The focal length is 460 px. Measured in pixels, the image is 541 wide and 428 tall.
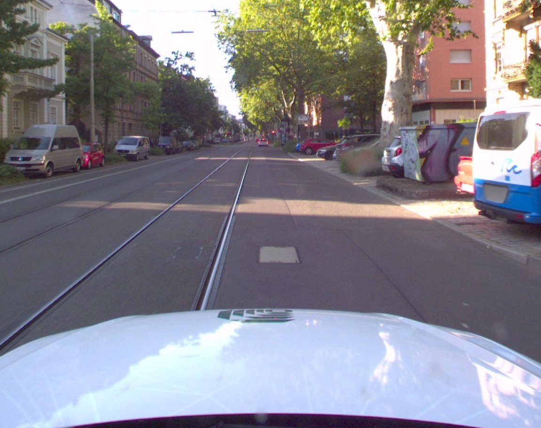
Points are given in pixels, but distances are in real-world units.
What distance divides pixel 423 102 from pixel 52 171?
3581cm

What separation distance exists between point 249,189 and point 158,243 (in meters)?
7.42

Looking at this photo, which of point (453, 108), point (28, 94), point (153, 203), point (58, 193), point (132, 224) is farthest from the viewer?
point (453, 108)

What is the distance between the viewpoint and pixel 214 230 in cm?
781

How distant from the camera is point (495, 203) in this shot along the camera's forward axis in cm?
741

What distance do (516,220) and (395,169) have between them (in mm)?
8715

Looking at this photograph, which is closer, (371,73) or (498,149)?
(498,149)

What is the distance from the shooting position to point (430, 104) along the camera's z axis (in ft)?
146

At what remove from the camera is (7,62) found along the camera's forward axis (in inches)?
626

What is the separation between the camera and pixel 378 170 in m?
17.5

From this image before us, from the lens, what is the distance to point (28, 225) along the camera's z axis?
8296 millimetres

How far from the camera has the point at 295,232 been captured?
7.65 m

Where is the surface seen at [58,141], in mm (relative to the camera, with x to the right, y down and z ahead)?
(-9954, -3327, 20731)

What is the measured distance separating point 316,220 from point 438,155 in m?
5.27

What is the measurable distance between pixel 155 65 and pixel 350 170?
59116 millimetres

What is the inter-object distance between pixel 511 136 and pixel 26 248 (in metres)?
7.30

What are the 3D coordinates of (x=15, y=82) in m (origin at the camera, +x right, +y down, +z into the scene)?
(-16.46, -8.26, 27.77)

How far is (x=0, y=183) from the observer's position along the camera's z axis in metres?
16.6

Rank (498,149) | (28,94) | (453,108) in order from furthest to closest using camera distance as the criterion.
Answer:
(453,108) → (28,94) → (498,149)

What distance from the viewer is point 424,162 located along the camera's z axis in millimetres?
12364

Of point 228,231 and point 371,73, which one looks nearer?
point 228,231

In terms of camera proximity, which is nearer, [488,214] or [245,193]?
[488,214]

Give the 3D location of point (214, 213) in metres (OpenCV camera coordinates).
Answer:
(-1.17, -0.04, 9.54)
